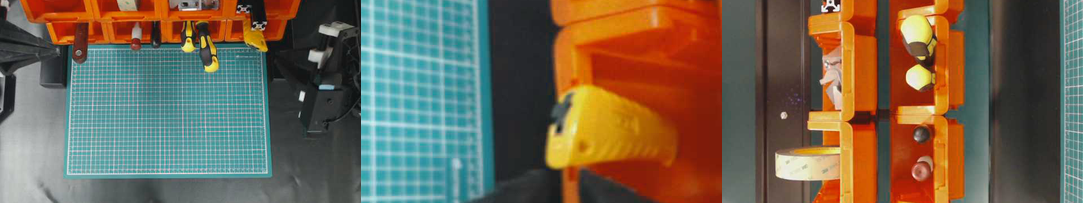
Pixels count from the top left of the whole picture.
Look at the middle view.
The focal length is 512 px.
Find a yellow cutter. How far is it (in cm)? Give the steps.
Pixel: (610, 136)
Opposite edges: (610, 92), (612, 160)
Size in the image = √((612 - 610)² + (160 - 92)²) = 68 px
Physical size ≈ 3.1 cm
Depth = focal length × physical size / size in the image = 512 × 3.1 / 68 = 23.3 cm
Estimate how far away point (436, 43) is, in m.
0.354
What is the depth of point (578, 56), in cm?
24.1
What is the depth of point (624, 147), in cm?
24.0
